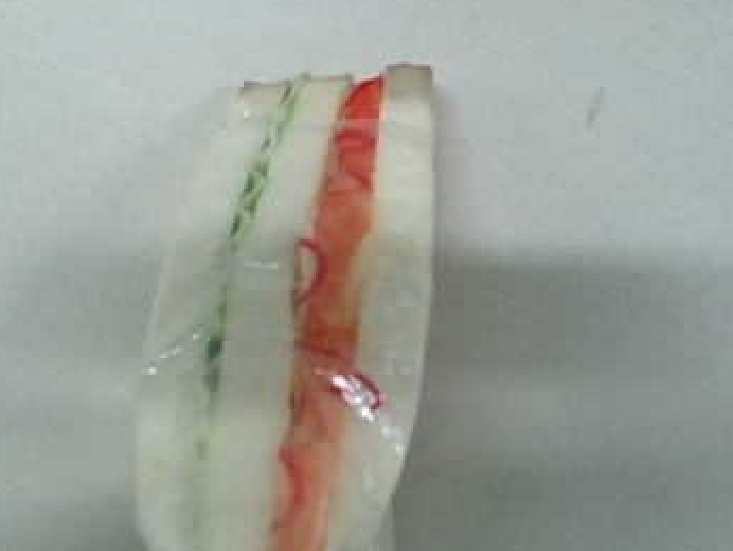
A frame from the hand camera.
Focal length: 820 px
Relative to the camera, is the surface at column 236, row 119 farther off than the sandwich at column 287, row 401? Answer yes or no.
Yes
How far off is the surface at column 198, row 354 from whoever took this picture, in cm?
Approx. 13.5 cm
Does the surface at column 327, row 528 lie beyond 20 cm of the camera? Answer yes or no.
No
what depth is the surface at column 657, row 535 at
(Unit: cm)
Approx. 22.7 cm
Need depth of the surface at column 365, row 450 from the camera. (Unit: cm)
Approx. 12.7 cm
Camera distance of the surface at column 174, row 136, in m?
Approx. 0.201 m
